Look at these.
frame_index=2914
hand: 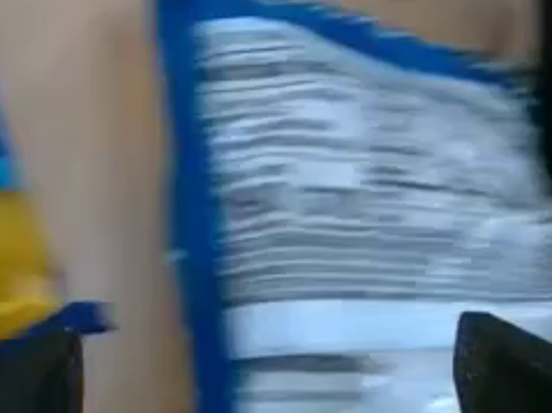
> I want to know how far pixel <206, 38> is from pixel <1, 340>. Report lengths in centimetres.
Approximately 7.7 centimeters
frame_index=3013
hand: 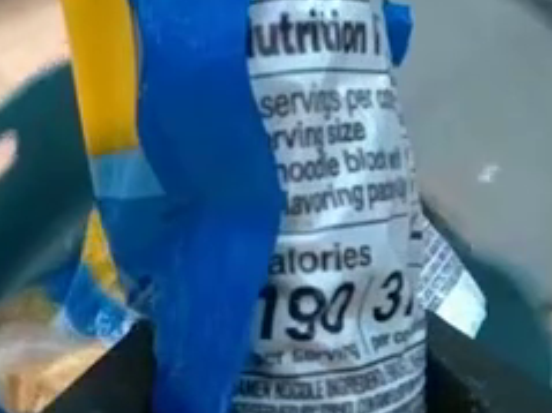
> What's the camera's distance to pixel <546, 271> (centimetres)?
Approximately 134.3 centimeters
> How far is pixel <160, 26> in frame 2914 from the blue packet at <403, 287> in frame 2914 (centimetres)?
Approximately 7.6 centimeters
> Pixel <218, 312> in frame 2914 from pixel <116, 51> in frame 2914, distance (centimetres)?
Approximately 5.7 centimeters
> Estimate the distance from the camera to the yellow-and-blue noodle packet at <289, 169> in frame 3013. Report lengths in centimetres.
Approximately 7.5 centimeters
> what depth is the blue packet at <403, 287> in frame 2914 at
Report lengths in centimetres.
Approximately 16.5 centimeters
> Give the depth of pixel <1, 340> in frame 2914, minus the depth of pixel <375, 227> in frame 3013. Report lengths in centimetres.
3.4 centimeters
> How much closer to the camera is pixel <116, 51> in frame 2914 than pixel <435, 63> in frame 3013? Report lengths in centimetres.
143.4 centimeters
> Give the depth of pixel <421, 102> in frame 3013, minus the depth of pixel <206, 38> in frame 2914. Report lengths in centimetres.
136.5 centimeters
